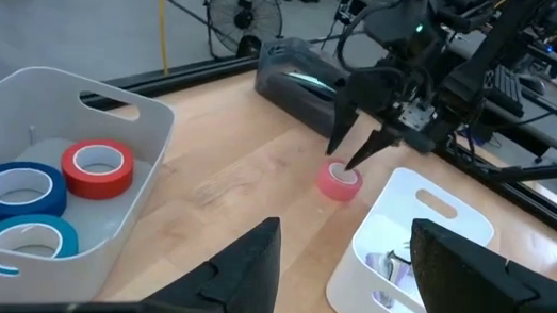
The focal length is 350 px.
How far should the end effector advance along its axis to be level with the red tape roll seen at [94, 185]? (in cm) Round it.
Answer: Approx. 19cm.
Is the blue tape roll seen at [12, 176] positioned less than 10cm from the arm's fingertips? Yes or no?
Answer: No.
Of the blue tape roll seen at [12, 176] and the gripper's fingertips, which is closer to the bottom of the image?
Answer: The gripper's fingertips.
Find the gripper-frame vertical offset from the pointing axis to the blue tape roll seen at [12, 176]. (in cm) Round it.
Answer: Down 5cm.
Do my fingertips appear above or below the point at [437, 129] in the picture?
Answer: Below.
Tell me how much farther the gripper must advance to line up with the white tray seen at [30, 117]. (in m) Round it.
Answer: Approx. 0.23m.
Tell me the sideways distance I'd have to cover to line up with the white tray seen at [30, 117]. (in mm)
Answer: Left 285mm.
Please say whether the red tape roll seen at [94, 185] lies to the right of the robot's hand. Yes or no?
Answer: No.
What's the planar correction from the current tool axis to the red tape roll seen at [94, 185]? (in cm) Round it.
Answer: Left 21cm and down 7cm.
